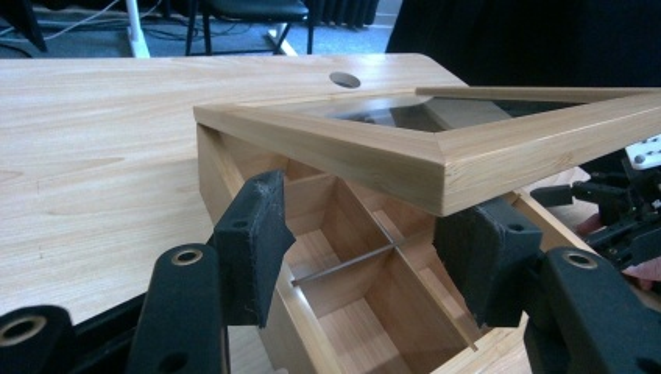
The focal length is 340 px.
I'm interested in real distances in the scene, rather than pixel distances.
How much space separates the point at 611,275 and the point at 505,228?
0.019 metres

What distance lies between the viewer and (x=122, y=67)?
1.346 ft

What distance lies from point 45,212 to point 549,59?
142.4 centimetres

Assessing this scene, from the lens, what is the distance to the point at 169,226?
0.880 ft

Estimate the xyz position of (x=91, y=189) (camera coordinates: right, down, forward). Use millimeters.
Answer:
(-197, 2, 277)

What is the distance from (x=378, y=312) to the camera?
24.3 centimetres

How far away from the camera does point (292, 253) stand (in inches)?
10.63

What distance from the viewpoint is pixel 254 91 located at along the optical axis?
44.1cm

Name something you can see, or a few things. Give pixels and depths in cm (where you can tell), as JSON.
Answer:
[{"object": "lid", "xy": [437, 139]}, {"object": "box", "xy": [351, 289], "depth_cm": 22.6}]

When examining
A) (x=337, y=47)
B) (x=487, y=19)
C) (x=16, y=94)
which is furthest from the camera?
(x=337, y=47)

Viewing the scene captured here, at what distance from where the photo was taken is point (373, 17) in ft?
7.915

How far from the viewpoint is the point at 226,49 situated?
5.614ft

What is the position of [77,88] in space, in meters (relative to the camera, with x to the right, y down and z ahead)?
(-0.275, -0.108, 0.364)

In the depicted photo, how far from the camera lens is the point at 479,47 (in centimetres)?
141.9

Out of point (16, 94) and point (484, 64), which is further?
point (484, 64)

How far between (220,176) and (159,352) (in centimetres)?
18.7

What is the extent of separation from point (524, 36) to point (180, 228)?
1.418 m

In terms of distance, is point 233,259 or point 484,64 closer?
point 233,259
